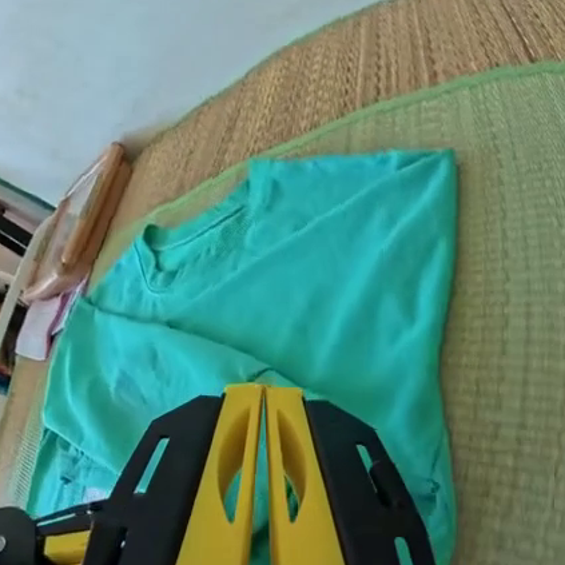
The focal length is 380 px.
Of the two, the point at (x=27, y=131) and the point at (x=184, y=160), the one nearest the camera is the point at (x=184, y=160).
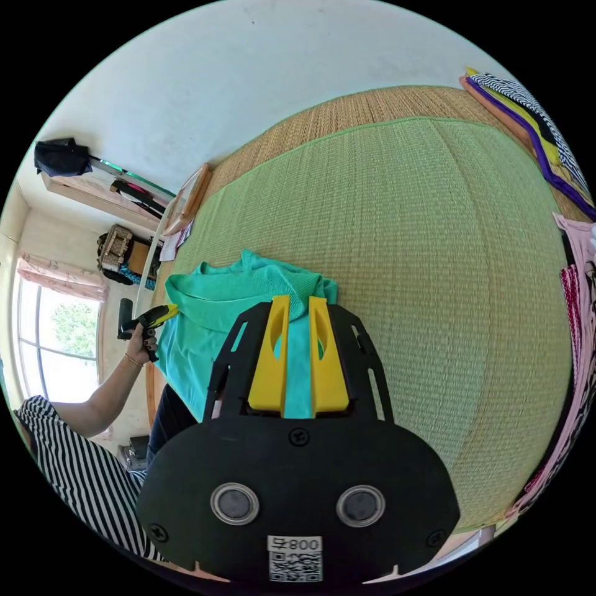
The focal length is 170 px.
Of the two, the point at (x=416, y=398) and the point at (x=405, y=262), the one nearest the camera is the point at (x=416, y=398).
